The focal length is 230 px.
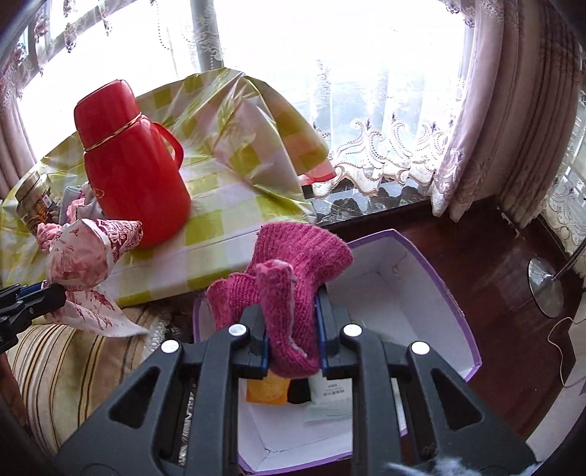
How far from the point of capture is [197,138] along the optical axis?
45.2 cm

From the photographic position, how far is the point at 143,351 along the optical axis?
173mm

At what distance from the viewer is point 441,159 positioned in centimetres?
89.6

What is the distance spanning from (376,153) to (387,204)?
35.6cm

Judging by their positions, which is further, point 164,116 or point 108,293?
point 164,116

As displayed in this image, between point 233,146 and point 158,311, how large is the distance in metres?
0.290

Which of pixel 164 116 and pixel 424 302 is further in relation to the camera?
pixel 164 116

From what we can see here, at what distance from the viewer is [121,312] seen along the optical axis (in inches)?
8.18

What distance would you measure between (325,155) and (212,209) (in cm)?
29.5

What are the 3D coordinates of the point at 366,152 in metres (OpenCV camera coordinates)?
(0.284, -0.307, 0.854)

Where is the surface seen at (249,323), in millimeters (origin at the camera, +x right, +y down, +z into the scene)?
(-19, 39, 85)

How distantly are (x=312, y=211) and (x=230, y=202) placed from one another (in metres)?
0.124

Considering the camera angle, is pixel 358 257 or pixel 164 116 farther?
pixel 164 116

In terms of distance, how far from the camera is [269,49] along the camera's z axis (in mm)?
557

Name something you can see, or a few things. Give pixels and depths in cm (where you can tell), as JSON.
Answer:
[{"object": "magenta knitted sock", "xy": [293, 271]}, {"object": "purple-rimmed white cardboard box", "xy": [431, 277], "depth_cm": 26.1}]

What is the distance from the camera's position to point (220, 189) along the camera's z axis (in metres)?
0.355

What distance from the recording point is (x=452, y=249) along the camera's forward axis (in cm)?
99.1

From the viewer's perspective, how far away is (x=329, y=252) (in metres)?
0.117
